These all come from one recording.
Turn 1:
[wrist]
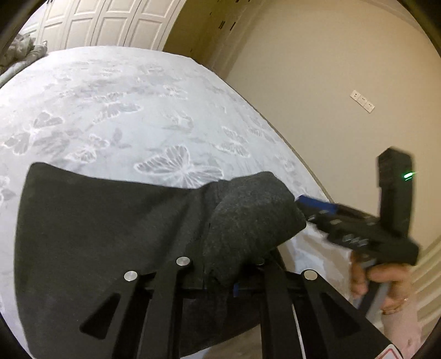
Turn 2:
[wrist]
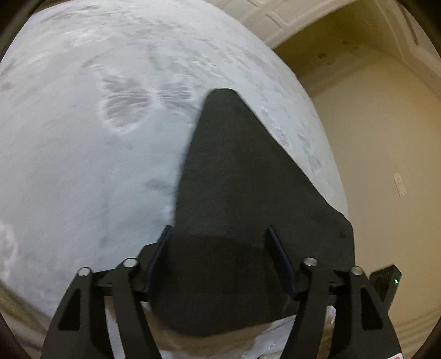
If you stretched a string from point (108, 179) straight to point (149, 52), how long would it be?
0.6 feet.
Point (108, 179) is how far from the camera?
0.3 feet.
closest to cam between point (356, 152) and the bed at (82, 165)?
The bed at (82, 165).
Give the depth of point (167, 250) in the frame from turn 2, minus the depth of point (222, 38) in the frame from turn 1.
-7.5 feet.
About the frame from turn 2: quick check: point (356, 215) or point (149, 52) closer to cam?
Point (149, 52).
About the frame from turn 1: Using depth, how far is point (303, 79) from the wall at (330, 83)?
1.1 feet.
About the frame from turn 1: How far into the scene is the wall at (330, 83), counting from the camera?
3.7 feet.
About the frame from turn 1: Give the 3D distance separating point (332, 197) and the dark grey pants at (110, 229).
5.3 feet.
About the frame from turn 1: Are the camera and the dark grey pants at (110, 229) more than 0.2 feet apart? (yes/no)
Yes.
